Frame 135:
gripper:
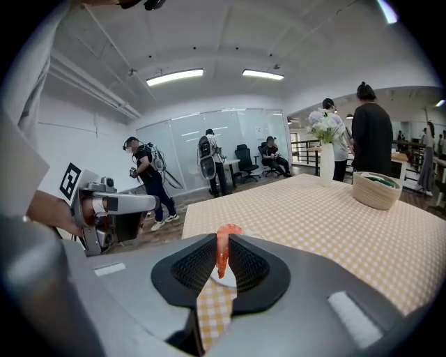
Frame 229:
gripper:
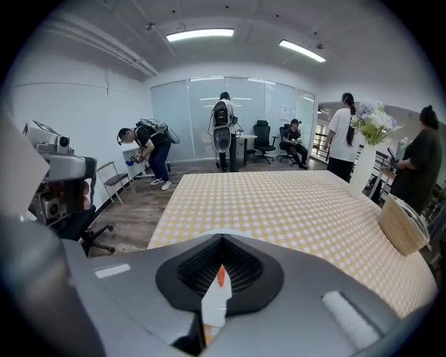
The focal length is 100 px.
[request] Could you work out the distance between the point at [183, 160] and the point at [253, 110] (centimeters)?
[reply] Close to 251cm.
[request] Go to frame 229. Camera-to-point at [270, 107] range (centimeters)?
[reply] The camera is 256cm from the point at [270, 107].
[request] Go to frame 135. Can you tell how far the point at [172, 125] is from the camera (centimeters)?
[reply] Its depth is about 269cm.
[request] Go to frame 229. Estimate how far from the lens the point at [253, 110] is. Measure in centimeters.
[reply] Close to 258cm.
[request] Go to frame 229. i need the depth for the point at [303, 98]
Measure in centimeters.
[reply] I'd estimate 242cm.
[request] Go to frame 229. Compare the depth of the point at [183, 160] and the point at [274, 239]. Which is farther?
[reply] The more distant is the point at [183, 160].
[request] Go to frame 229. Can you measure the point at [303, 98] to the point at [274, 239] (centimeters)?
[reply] roughly 436cm
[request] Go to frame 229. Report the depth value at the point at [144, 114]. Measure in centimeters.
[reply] Somewhere near 222cm.
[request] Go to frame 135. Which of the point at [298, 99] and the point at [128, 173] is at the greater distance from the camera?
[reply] It would be the point at [298, 99].
